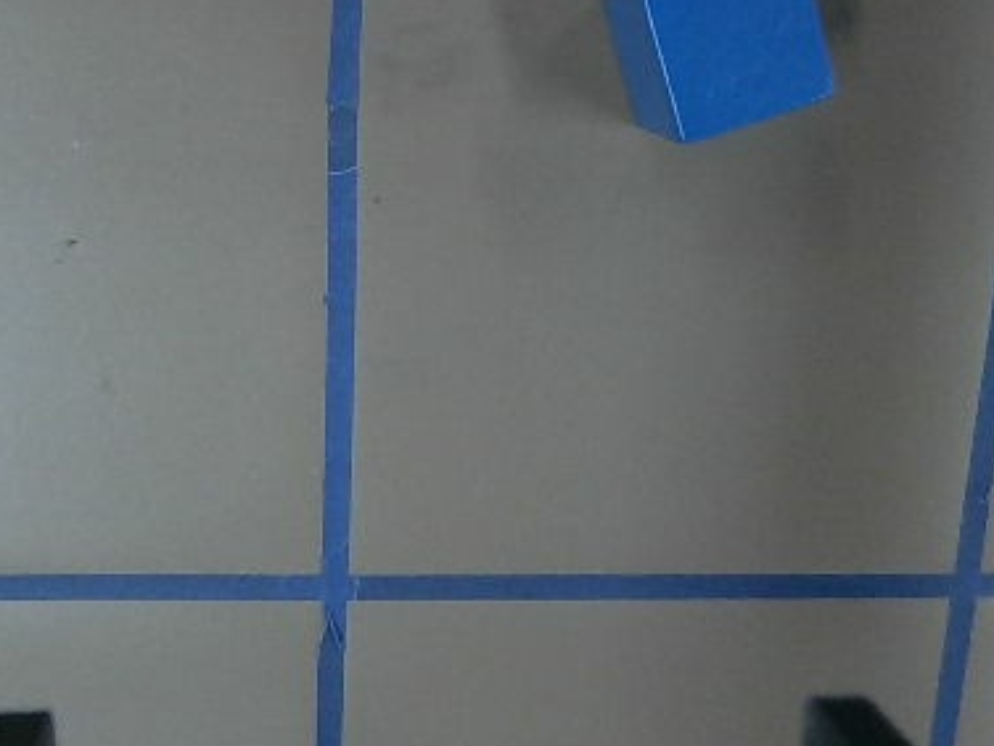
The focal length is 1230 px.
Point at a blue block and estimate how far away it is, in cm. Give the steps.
Pixel: (723, 38)
Endpoints: (625, 73), (817, 16)
Apparent size = sqrt((817 - 625)^2 + (73 - 16)^2) = 200 px
Actual size ≈ 6.1 cm
Depth = focal length * actual size / apparent size = 1230 * 6.1 / 200 = 37.5 cm
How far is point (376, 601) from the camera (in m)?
0.460
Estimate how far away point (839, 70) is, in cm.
41.9
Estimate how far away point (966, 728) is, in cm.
47.9
